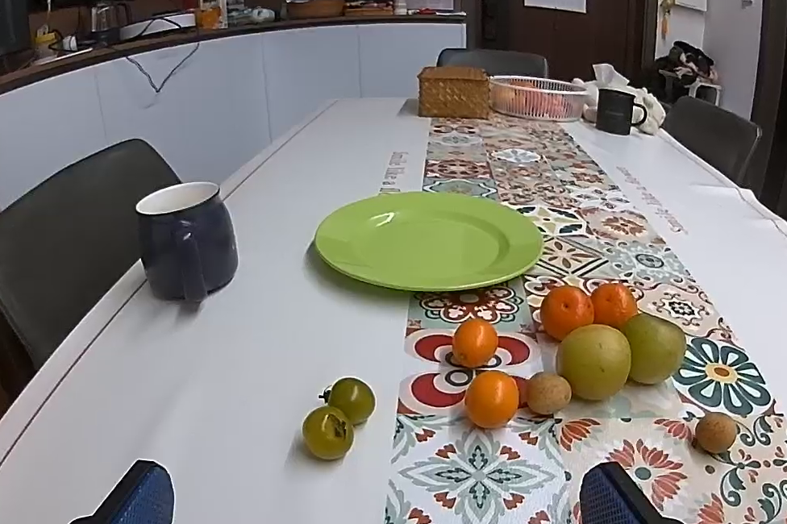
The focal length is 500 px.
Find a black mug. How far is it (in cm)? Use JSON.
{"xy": [182, 222], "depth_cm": 38.2}
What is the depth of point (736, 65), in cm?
155.7
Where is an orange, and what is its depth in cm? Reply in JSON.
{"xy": [492, 401], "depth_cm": 27.7}
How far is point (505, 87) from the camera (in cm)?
103.5
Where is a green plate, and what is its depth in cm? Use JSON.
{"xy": [406, 240], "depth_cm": 49.6}
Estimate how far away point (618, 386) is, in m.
0.283
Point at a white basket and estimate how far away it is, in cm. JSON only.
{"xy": [514, 94], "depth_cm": 104.0}
